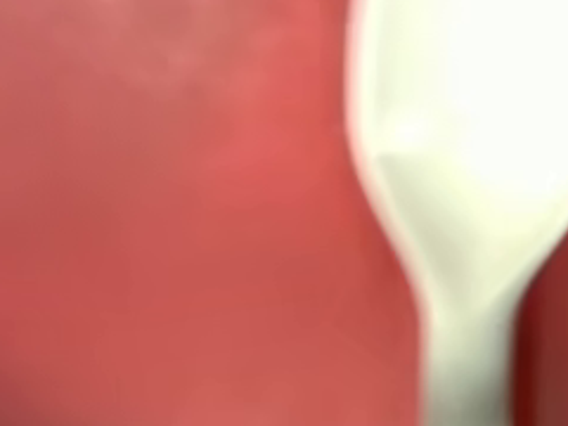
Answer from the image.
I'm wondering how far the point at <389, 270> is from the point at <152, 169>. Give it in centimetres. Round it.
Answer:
4 centimetres.
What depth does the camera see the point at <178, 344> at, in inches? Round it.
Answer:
5 inches.
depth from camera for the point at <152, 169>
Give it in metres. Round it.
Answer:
0.13 metres.
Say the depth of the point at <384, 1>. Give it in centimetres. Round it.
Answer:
9 centimetres.
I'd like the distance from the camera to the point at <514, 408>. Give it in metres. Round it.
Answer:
0.11 metres.
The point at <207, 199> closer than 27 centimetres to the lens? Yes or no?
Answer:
Yes.
